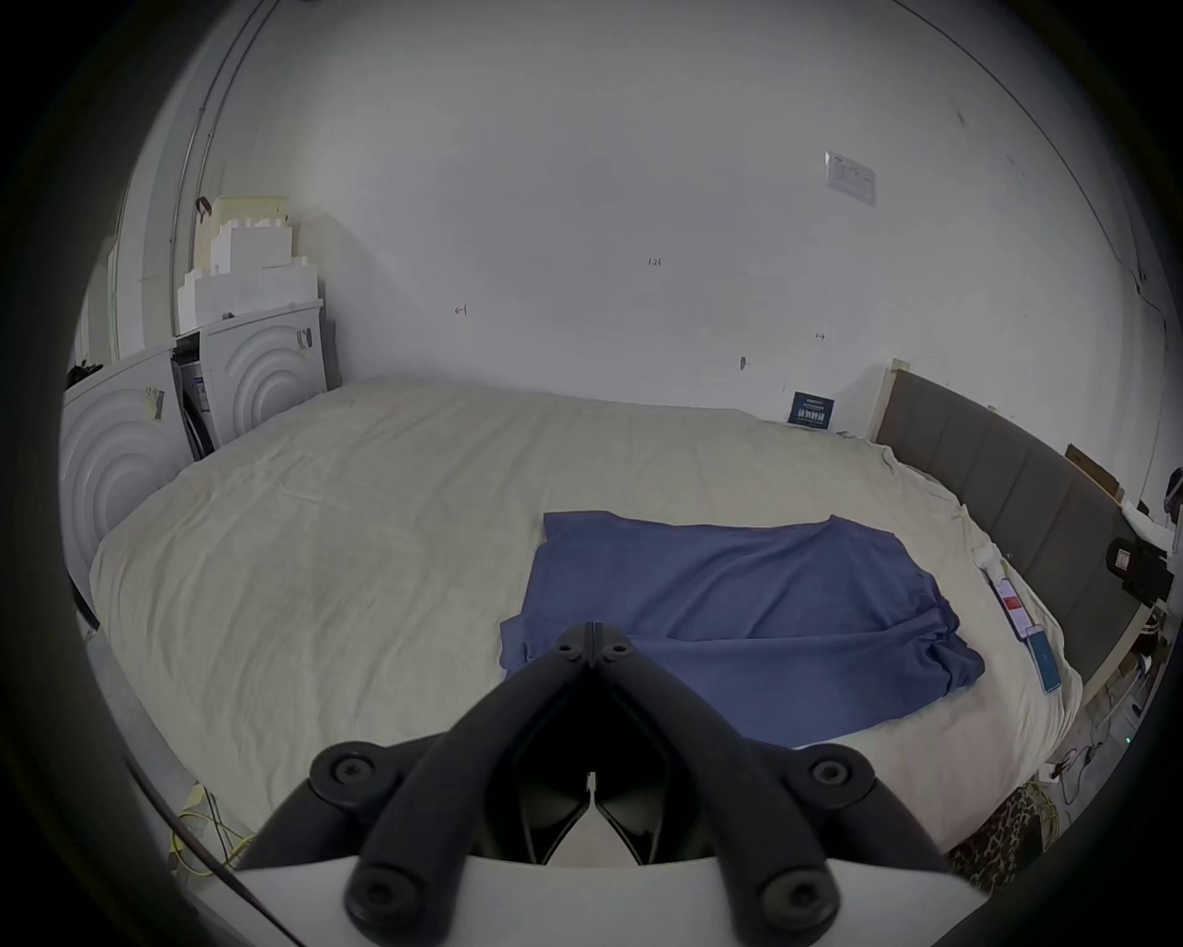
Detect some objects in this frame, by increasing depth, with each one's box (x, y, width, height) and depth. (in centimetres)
blue cloth: [501, 512, 483, 235]; 33.8 cm
dark blue box: [787, 392, 47, 38]; 109.9 cm

